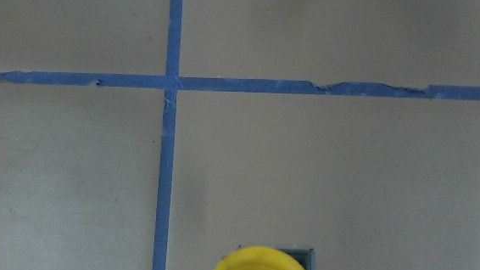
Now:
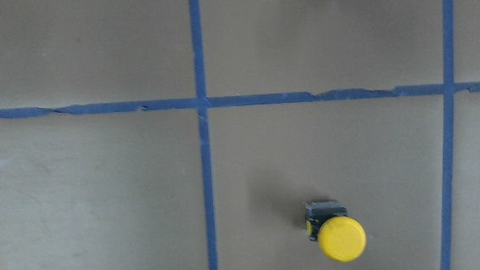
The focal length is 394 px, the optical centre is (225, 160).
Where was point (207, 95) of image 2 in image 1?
[179, 74]
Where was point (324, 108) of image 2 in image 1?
[330, 104]
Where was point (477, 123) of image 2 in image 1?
out of view
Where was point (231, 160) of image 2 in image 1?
[199, 160]
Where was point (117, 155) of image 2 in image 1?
[56, 139]
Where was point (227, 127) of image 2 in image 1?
[200, 117]
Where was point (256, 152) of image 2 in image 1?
[234, 154]
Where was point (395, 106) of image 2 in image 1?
[428, 111]
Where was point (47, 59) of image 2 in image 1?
out of view
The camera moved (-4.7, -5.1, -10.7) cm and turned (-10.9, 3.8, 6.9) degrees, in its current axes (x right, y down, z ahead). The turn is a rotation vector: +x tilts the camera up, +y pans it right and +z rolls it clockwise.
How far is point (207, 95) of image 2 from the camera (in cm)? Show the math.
In image 1: (179, 74)
Lens distortion: small
With the camera's turn undone = (179, 74) rotated by (10.9, -3.8, -6.9) degrees = (133, -2)
Disparity in y = -2 − 95 = -97 px
Pixels from centre = -2 − 160 = -162 px
Depth = (focal length × move down − pixels from centre × move ahead) / disparity = (394 × (-5.1) − (-162) × (-10.7)) / (-97) = (-2009.4 − 1733.4) / (-97) = -3742.8 / (-97) = 38.6 cm
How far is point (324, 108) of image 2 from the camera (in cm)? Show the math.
In image 1: (330, 104)
Lens distortion: small
With the camera's turn undone = (330, 104) rotated by (10.9, -3.8, -6.9) degrees = (295, 15)
Disparity in y = 15 − 108 = -93 px
Pixels from centre = 15 − 160 = -145 px
Depth = (focal length × move down − pixels from centre × move ahead) / disparity = (394 × (-5.1) − (-145) × (-10.7)) / (-93) = (-2009.4 − 1551.5) / (-93) = -3560.9 / (-93) = 38.3 cm
